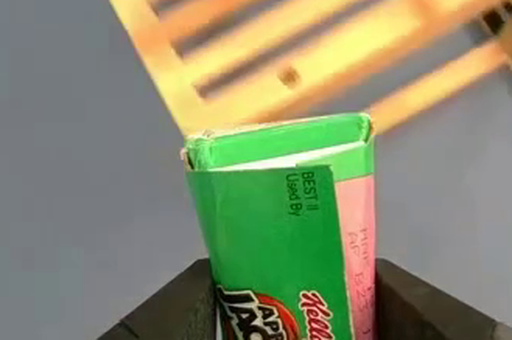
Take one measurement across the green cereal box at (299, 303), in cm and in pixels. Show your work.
Real size ≈ 2.9 cm
Edges: (220, 311), (373, 296)
Size in the image = sqrt((373 - 220)^2 + (311 - 296)^2) = 154 px
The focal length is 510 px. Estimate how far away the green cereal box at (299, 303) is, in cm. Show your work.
Depth = focal length * real size / size in the image = 510 * 2.9 / 154 = 9.6 cm
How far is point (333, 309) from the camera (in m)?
0.093
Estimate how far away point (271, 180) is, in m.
0.090
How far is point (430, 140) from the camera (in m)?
0.406
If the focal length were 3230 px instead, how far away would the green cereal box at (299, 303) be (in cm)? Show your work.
Depth = focal length * real size / size in the image = 3230 * 2.9 / 154 = 60.8 cm
